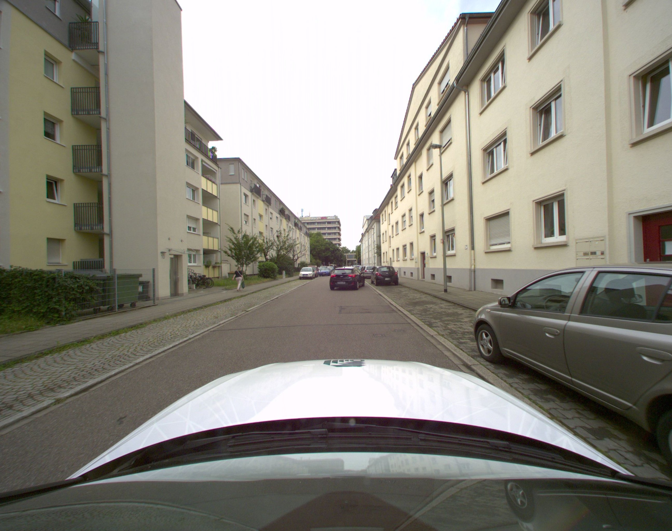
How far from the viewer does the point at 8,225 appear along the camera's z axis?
978 centimetres

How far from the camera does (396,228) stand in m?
30.6

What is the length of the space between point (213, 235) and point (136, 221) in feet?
47.4

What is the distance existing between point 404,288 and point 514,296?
466 inches

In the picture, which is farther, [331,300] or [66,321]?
[331,300]

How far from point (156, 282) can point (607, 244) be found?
16.5m

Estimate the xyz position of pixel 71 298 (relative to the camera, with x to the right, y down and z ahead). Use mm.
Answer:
(-7812, 980, 7299)

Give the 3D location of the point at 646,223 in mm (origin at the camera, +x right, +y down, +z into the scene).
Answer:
(6711, -873, 5523)

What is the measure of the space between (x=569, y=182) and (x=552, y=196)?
731 mm

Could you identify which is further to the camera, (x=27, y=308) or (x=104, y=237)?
(x=104, y=237)

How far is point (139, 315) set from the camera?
8213 millimetres

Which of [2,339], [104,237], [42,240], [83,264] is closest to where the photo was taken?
[2,339]

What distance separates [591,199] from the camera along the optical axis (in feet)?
21.0

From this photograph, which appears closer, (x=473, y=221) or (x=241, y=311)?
(x=241, y=311)

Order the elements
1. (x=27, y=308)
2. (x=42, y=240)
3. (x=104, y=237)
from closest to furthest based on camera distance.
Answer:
(x=27, y=308) < (x=42, y=240) < (x=104, y=237)

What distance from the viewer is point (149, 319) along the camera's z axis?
7835mm

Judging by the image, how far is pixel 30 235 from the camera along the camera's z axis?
10.5 meters

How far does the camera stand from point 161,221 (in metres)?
12.4

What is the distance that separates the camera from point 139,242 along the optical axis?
39.7ft

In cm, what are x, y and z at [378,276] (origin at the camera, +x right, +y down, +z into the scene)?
(272, 85, 1824)

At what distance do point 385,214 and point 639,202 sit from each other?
3337 centimetres

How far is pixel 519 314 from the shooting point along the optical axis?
3.23 metres

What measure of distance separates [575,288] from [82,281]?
36.8 feet
